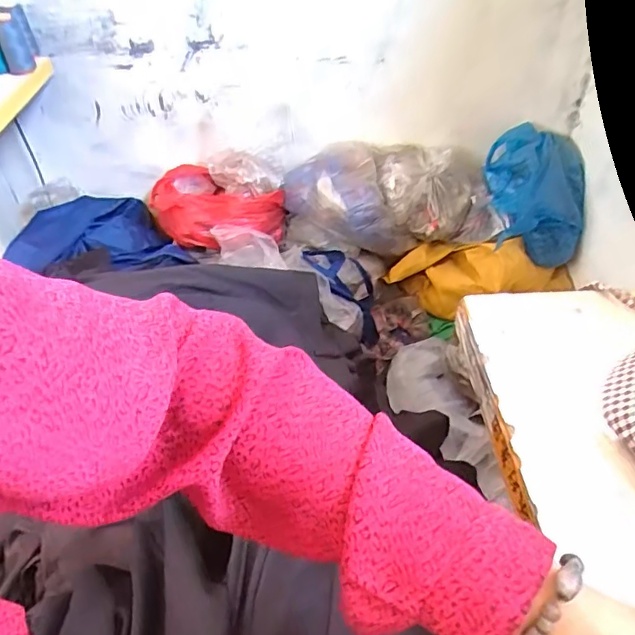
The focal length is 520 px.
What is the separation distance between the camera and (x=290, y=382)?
27.4 cm

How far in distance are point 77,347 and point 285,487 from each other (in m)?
0.119

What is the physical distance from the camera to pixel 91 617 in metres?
0.432

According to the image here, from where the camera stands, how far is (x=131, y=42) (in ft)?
4.095

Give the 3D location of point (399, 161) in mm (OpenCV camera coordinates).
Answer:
(212, -406, 1352)

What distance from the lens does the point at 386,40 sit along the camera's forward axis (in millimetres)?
1230

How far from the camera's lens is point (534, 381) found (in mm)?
505

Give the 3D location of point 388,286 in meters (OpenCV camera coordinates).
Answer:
(0.203, -0.088, 1.478)

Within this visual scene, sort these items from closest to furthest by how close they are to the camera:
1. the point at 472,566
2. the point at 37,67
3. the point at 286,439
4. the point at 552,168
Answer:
the point at 472,566, the point at 286,439, the point at 37,67, the point at 552,168

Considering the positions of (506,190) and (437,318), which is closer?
(506,190)

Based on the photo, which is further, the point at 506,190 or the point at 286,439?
the point at 506,190

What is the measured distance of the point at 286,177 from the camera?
1396mm

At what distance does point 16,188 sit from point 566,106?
1501 millimetres

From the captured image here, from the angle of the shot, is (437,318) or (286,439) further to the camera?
(437,318)

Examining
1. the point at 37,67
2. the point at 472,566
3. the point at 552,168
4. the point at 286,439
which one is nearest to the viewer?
the point at 472,566

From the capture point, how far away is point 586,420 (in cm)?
47.0

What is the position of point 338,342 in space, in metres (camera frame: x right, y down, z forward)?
(0.039, 0.047, 0.977)

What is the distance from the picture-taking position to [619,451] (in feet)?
1.469

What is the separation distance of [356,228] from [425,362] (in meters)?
0.392

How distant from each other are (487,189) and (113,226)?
103.7 cm

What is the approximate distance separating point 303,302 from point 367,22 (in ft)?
2.331

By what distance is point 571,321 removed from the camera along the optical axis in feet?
1.841

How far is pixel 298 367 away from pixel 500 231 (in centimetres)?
118.3
